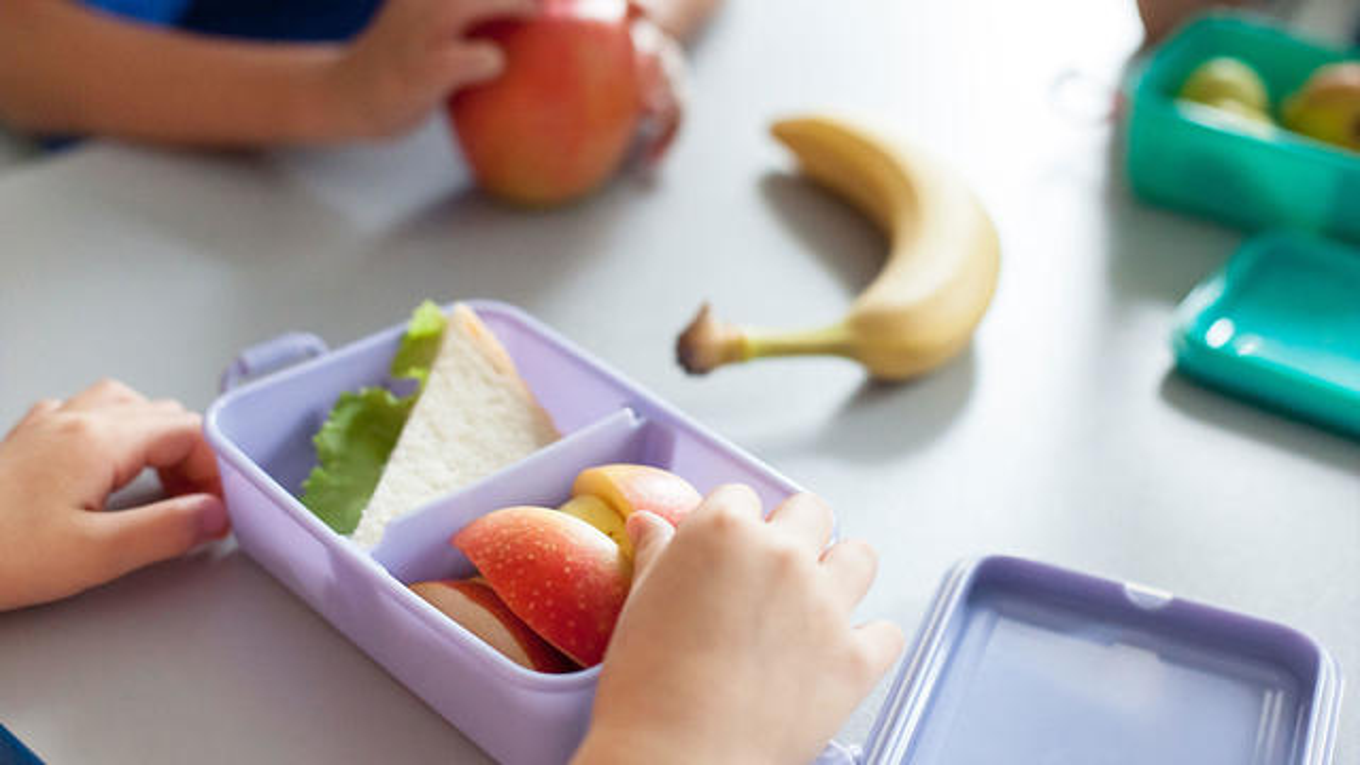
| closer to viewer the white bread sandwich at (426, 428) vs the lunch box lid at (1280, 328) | the white bread sandwich |
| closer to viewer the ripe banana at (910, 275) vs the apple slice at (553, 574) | the apple slice |
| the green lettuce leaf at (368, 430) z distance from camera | 74 cm |
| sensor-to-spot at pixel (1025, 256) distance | 93 cm |
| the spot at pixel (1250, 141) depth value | 90 cm |
